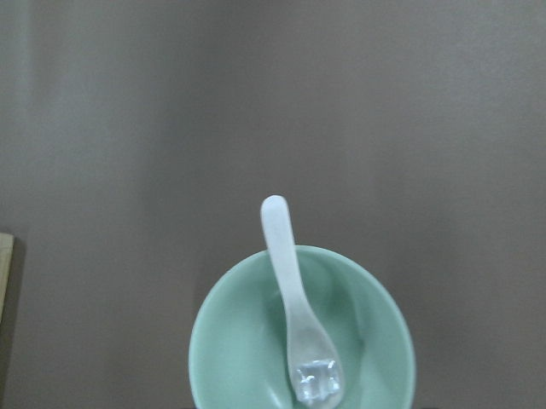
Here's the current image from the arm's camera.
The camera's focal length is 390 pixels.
I want to know how far pixel (460, 353) is from the camera. In mm, please. Use a full sentence. Answer: Pixel (460, 353) sits 257 mm from the camera.
Say the depth of pixel (180, 68). In mm, please. Use a full sentence. Answer: Relative to the camera, pixel (180, 68) sits at a depth of 371 mm.
Along the viewing direction, how far away is pixel (47, 163)? In mm, please. Use a full sentence. Answer: The camera depth at pixel (47, 163) is 389 mm.
Compared with pixel (432, 232), is pixel (159, 136) farther from the camera? Answer: yes
how far pixel (432, 232) from pixel (180, 68)
In mm, please. Use a full sentence. Answer: The distance separating pixel (432, 232) and pixel (180, 68) is roughly 265 mm.
distance from camera to pixel (245, 333)? In mm, please. Use a full sentence. Answer: The z-distance from the camera to pixel (245, 333) is 277 mm.
